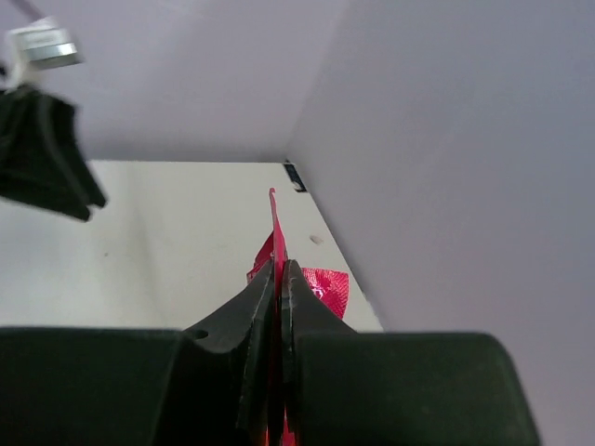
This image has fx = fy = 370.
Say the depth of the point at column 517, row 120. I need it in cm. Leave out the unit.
50.8
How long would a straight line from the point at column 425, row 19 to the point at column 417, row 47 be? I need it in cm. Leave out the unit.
4.6
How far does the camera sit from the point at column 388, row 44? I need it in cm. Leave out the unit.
70.2
